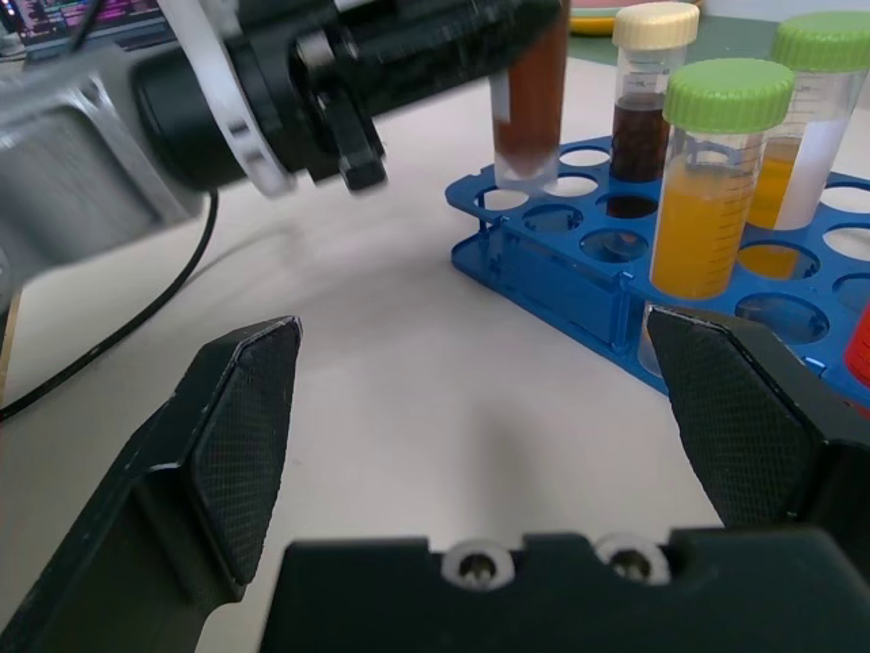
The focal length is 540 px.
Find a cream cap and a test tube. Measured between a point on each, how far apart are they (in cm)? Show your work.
Cream cap: at (654, 26), depth ~ 21.9 cm
Test tube: at (530, 89), depth ~ 21.7 cm
Gap across the image ~ 5.8 cm
Depth gap = 21.9 - 21.7 = 0.2 cm
Total distance = sqrt(gap across the image**2 + depth gap**2) = sqrt(5.8**2 + 0.2**2) = 5.8 cm
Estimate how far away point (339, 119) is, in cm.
15.9
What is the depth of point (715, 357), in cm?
7.9
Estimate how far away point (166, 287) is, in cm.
31.8
